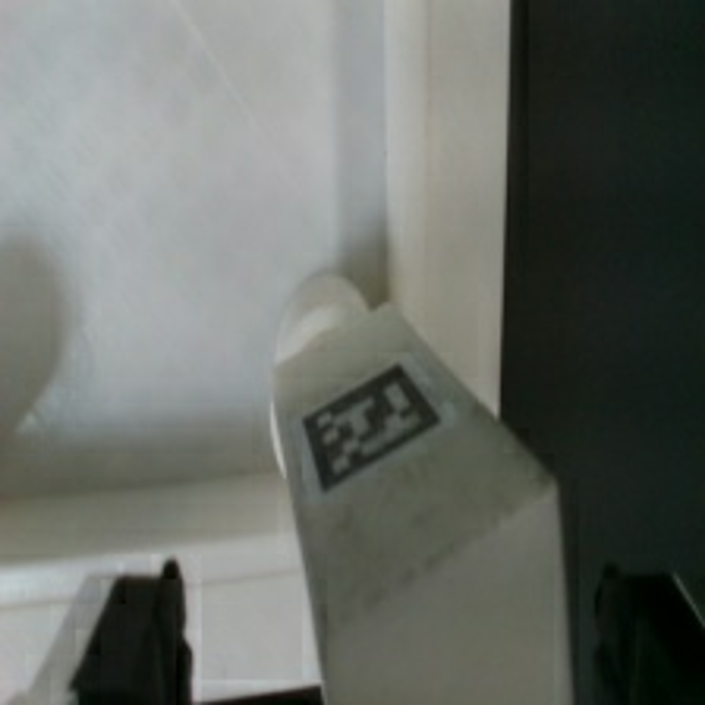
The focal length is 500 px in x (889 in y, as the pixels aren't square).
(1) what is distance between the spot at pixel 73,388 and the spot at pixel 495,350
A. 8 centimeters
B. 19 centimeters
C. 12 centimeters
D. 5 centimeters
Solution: C
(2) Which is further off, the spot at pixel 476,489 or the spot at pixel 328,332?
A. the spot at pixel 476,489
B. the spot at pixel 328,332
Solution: B
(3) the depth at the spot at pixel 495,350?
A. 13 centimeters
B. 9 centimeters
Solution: A
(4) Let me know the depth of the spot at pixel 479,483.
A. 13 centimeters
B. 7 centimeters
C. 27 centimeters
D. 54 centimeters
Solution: B
